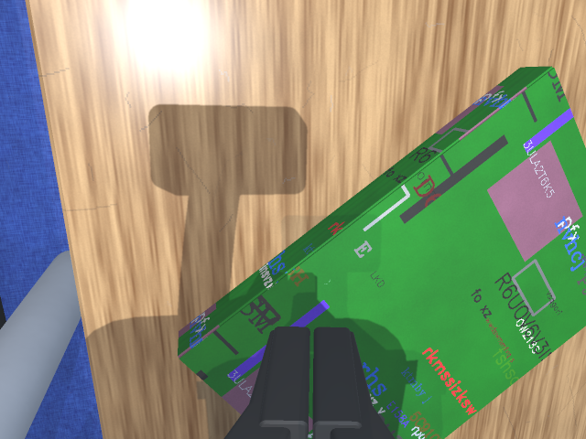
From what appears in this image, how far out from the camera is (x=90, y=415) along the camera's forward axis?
1000 mm

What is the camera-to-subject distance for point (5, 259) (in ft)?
2.832

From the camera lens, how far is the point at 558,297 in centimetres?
24.8

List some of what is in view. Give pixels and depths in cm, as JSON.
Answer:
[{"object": "book", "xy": [440, 267], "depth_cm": 22.4}]

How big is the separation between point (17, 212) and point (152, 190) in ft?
2.555

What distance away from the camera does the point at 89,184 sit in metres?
0.198

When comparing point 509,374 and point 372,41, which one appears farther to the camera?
point 509,374

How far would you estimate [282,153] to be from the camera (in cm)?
21.2

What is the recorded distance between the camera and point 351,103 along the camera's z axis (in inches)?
8.34

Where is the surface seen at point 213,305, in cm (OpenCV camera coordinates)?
(-4.0, 4.4, 22.6)

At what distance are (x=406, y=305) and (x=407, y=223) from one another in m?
0.045

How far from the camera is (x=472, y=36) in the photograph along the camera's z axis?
214mm

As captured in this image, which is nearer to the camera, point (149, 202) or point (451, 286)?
point (149, 202)

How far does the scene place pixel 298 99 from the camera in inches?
8.10

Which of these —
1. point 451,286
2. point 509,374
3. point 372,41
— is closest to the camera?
point 372,41

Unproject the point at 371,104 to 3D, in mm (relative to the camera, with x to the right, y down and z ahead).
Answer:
(39, -57, 214)

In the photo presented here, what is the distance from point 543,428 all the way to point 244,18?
34.0cm

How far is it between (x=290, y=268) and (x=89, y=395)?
3.170 feet
